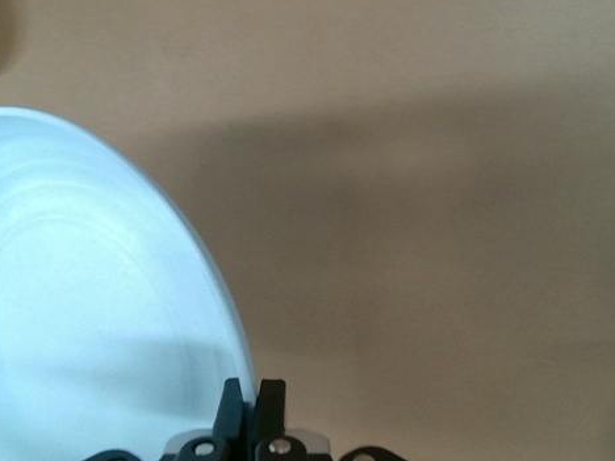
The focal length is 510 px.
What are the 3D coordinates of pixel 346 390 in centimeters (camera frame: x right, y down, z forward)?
(3.5, 14.6, 46.6)

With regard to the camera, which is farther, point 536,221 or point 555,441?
point 555,441

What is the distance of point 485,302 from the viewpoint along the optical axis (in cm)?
39.5

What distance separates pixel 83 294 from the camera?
20.1 cm

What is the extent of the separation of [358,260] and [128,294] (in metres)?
0.26

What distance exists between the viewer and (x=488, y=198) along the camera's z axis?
375 millimetres

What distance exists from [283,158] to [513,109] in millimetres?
179

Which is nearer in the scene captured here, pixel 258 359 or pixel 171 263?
pixel 171 263

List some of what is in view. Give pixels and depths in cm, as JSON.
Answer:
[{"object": "blue plate", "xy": [34, 310], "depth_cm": 21.1}]

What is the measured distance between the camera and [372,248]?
1.372 feet

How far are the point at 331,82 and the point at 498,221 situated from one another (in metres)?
0.16

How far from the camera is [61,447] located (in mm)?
216

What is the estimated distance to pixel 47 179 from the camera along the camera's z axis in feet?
0.61

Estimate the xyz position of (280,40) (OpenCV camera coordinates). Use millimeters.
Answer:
(-22, -151, 398)

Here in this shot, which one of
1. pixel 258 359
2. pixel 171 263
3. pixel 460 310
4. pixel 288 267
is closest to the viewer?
pixel 171 263

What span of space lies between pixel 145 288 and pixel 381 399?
320 millimetres

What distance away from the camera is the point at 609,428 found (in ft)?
1.27

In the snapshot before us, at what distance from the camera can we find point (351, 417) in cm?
47.1
